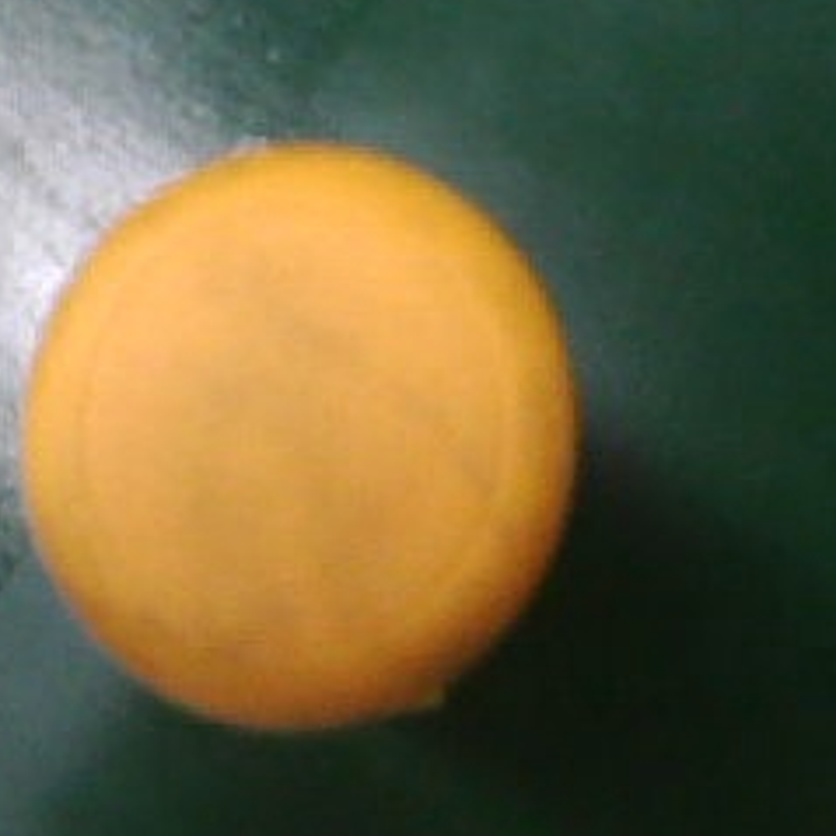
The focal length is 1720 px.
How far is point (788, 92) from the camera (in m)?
0.194
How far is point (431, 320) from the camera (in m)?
0.116
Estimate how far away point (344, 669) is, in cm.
11.2
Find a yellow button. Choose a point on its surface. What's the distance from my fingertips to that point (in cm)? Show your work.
Where the fingertips would meet: pixel (438, 660), depth: about 11.7 cm
Yellow button: pixel (302, 404), depth: about 11.4 cm
Ahead = object depth - fingertip depth = 11.4 - 11.7 = -0.3 cm
Right of the fingertips: about -0.9 cm
Down from the fingertips: about -1.8 cm
Distance = sqrt(ahead^2 + right^2 + down^2) = sqrt((-0.3)^2 + (-0.9)^2 + (-1.8)^2) = 2.0 cm
